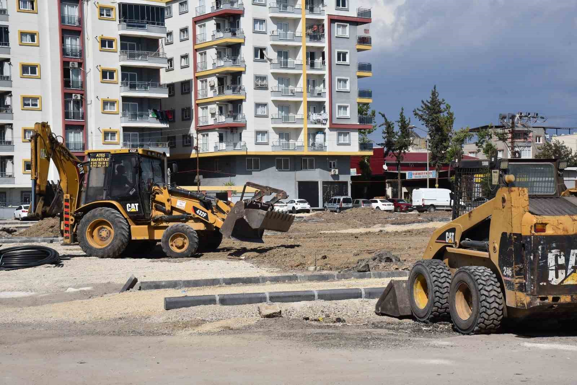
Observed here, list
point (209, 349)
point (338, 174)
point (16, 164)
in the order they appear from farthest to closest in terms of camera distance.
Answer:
point (338, 174) > point (16, 164) > point (209, 349)

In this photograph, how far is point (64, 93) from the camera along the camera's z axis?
63.0m

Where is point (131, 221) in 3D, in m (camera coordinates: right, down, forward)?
(-4.95, 0.93, 20.78)

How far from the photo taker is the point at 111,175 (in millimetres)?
20750

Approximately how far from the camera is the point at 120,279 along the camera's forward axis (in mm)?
16406

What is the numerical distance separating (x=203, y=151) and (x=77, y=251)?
47882 millimetres

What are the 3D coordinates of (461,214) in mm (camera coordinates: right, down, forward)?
(2907, 366, 11055)

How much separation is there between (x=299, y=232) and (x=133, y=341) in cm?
2437

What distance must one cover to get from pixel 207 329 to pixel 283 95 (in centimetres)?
6091

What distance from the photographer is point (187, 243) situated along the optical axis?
67.4 ft

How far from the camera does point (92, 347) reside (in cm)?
920

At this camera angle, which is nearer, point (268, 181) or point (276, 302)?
point (276, 302)

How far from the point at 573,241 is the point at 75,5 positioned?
204 feet

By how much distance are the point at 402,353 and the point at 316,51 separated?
214 ft

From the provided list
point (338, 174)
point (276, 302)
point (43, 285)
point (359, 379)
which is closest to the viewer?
point (359, 379)

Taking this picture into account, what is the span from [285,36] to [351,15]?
856 centimetres

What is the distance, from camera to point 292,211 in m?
61.0

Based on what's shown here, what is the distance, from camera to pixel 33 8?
61625mm

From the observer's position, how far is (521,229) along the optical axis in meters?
8.74

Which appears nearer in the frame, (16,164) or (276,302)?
(276,302)

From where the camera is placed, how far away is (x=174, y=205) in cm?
2091

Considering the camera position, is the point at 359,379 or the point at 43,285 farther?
the point at 43,285

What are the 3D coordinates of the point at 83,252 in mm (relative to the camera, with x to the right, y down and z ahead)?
(-7028, 2042, 22547)
